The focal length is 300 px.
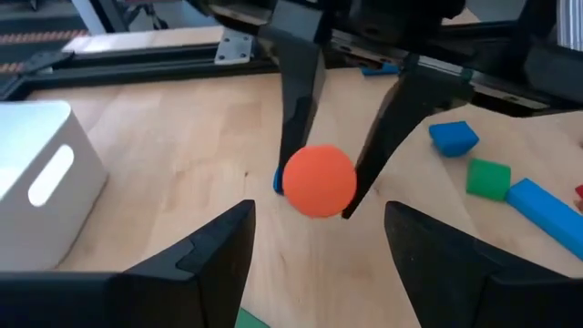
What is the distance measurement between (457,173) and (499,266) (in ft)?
0.841

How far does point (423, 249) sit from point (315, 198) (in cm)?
4.6

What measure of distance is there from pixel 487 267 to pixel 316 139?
10.89 inches

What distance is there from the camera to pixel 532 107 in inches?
5.17

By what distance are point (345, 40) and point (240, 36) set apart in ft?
1.187

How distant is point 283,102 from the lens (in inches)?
5.50

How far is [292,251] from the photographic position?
0.800 ft

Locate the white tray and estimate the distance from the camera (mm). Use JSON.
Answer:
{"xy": [41, 183], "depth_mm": 233}

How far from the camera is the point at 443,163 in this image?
11.69 inches

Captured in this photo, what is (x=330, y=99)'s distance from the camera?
1.244ft

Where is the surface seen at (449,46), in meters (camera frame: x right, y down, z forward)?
(0.067, -0.052, 0.127)

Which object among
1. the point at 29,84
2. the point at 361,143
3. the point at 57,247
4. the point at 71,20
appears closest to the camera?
the point at 57,247

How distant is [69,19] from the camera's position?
2.948 metres

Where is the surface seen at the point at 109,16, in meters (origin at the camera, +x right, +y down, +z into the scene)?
(-1.226, -1.001, 1.944)

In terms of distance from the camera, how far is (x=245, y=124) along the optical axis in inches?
14.05

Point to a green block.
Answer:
[246,321]

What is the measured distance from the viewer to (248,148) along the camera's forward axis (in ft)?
1.078

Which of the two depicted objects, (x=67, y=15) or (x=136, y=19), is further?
(x=67, y=15)

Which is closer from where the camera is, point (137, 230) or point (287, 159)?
point (287, 159)
